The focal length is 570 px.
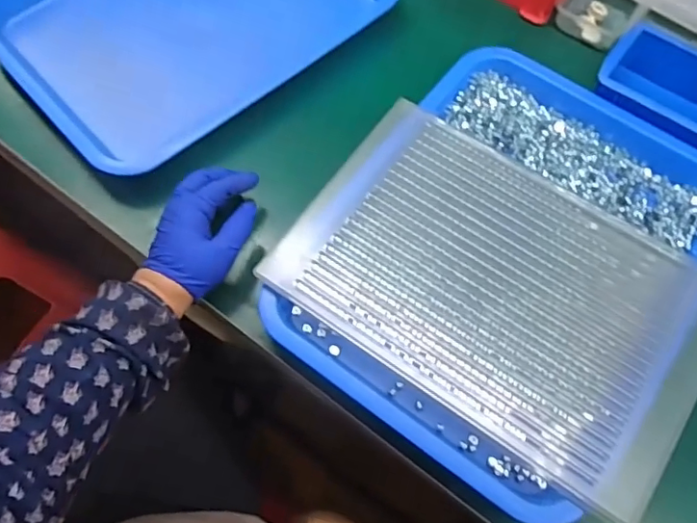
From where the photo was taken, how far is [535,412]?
0.427 metres

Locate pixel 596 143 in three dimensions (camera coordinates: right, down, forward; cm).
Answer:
(24.6, -11.6, 57.6)

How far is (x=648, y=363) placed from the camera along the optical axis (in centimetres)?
45.0

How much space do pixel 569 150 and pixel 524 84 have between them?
85mm

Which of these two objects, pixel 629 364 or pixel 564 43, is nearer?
pixel 629 364

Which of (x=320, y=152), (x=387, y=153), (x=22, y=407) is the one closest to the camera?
(x=22, y=407)

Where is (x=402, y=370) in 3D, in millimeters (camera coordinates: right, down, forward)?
(42, 86, 437)

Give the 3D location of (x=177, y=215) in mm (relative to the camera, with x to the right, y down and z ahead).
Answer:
(-142, -37, 468)

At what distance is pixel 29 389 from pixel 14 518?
0.081 m

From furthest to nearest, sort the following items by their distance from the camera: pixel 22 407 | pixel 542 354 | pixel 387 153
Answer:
pixel 387 153
pixel 542 354
pixel 22 407

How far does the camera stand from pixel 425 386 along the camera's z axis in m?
0.433

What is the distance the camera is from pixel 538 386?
1.426 ft

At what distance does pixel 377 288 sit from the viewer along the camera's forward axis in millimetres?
467

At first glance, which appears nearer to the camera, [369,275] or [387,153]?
[369,275]

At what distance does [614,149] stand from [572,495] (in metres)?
0.343

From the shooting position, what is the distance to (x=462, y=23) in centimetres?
68.7

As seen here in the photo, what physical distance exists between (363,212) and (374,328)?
0.108 metres

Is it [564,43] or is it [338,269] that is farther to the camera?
[564,43]

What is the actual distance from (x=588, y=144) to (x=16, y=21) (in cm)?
61.7

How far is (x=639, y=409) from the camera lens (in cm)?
42.7

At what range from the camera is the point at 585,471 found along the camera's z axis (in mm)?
409

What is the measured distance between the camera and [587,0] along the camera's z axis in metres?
0.662
